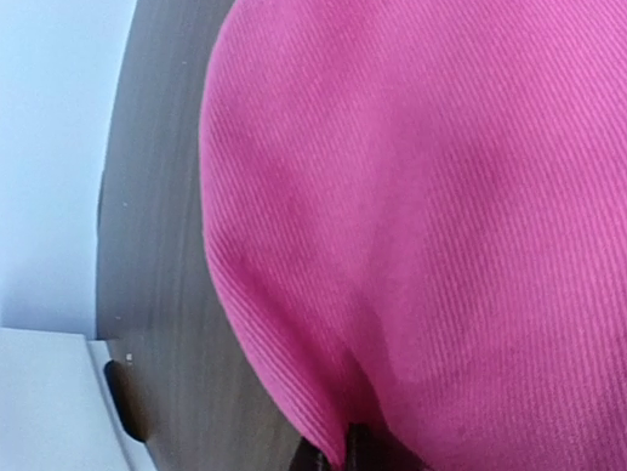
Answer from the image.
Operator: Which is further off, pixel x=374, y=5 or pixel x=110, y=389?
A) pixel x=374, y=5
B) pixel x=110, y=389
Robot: B
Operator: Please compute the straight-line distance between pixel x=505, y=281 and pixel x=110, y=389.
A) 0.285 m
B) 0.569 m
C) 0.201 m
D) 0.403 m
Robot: D
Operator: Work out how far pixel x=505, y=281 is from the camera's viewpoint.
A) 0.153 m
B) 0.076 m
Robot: B
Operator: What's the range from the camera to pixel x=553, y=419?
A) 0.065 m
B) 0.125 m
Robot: A
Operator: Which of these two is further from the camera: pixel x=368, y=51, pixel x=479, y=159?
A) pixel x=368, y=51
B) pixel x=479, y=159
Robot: A
